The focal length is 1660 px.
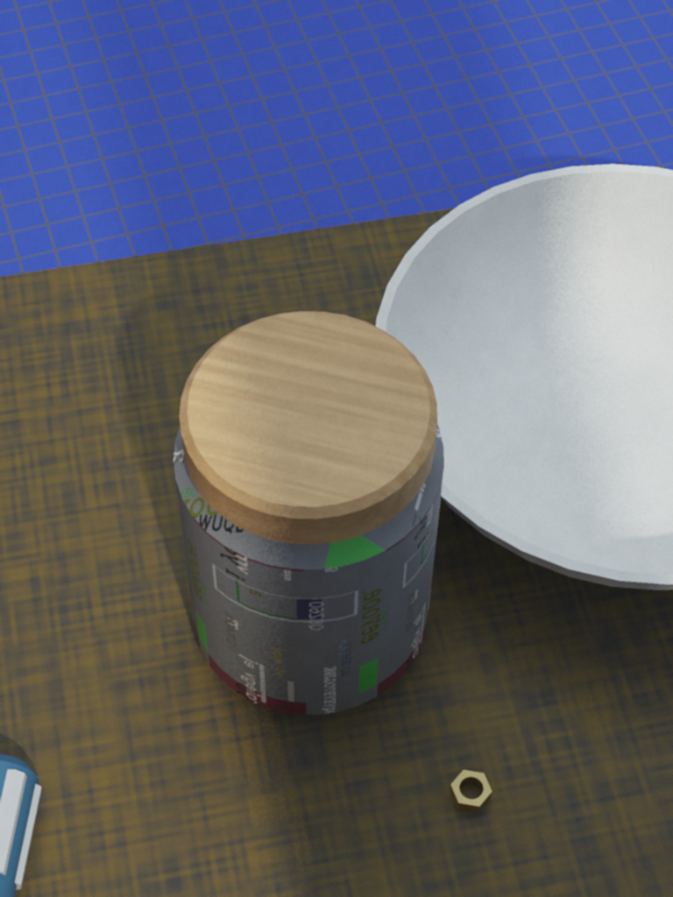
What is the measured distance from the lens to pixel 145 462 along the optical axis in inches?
20.16

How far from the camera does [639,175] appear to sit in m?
0.524

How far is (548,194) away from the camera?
525 mm

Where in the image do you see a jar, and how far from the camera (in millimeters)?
[309,509], 380 millimeters

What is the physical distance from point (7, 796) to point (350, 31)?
1.087ft

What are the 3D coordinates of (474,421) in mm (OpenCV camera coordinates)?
(43, -8, 513)

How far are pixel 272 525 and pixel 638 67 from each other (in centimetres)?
31.0

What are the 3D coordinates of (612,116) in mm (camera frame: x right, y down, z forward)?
(100, -121, 604)

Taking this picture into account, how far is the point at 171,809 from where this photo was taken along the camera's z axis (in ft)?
1.465

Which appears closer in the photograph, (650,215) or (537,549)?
(537,549)

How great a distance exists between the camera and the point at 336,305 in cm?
54.9

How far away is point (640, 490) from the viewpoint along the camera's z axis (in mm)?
503

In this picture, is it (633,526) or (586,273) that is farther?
(586,273)

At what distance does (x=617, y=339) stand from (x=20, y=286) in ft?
0.647

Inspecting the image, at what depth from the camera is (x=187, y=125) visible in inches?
23.57

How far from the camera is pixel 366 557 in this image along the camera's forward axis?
396 millimetres

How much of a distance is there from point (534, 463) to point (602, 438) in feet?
0.078

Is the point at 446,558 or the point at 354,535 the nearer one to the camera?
the point at 354,535
